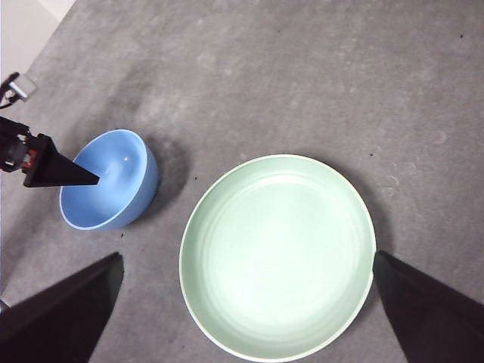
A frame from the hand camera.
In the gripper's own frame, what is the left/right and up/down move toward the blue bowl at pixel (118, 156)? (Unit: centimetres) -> The sideways and vertical offset from the gripper's axis to the blue bowl at pixel (118, 156) is 18.2 centimetres to the left and 7.0 centimetres down.
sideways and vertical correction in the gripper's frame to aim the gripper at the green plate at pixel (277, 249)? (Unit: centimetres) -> Move 3.0 centimetres to the right and 11.8 centimetres down.
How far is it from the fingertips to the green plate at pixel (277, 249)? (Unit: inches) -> I'd put it at 9.0 inches.
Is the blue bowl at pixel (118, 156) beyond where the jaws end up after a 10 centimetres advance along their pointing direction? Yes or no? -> yes
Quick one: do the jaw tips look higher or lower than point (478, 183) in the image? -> In the image, the jaw tips appear lower than point (478, 183).
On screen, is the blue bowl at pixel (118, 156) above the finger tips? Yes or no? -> Yes.
